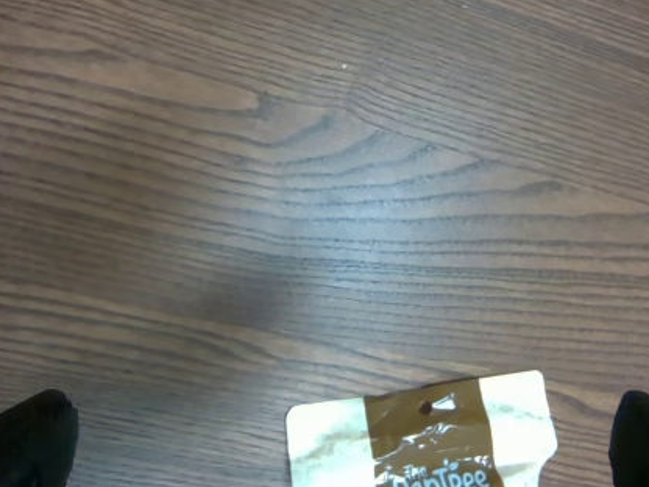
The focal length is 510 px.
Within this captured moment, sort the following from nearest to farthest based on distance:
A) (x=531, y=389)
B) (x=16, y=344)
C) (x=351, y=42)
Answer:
(x=16, y=344)
(x=351, y=42)
(x=531, y=389)

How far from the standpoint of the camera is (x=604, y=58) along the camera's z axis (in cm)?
30.8

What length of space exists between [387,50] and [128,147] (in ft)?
0.490

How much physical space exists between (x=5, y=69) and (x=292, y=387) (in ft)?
0.709

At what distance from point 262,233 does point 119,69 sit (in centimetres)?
11.0

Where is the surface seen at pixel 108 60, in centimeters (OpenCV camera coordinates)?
(-10.9, -9.3, 25.6)

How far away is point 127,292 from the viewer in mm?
261

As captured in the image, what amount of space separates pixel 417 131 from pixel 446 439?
0.573 ft

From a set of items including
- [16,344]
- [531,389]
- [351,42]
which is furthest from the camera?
[531,389]

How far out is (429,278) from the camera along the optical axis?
0.953 ft

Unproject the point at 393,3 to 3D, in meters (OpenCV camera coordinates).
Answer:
(0.039, -0.135, 0.283)

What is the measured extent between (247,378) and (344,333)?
0.058 metres

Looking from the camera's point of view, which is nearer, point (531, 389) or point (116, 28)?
point (116, 28)

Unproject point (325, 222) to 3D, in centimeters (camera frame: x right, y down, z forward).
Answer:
(0.1, -1.2, 27.9)

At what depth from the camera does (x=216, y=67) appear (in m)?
0.266

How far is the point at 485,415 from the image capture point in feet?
0.955

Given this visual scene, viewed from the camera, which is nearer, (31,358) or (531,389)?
(31,358)

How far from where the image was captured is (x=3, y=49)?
9.74 inches

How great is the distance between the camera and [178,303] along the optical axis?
0.871 feet

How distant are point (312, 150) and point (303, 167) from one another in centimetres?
1.1

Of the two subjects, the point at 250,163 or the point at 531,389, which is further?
the point at 531,389

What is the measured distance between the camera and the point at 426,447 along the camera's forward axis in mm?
284

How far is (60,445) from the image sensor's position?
0.092 meters
